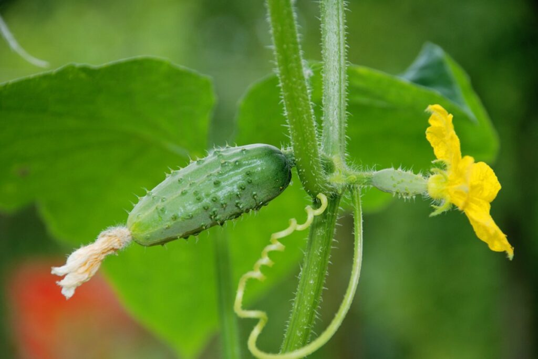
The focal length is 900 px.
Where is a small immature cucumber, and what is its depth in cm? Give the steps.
Pixel: (209, 193)
Endpoints: (128, 228), (287, 159)
Span in the image = √((287 − 128)² + (228 − 159)²) = 173 px
Real span ≈ 4.2 cm
Distance = focal length × real span / span in the image = 900 × 4.2 / 173 = 21.8 cm
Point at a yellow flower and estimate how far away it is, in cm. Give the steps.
Pixel: (463, 182)
Endpoints: (428, 106), (510, 258)
Span in the image = √((510 − 428)² + (258 − 106)²) = 173 px
Real span ≈ 4.1 cm
Distance = focal length × real span / span in the image = 900 × 4.1 / 173 = 21.3 cm
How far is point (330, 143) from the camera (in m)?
0.222
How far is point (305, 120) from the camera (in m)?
0.213
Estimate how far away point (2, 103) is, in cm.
28.9
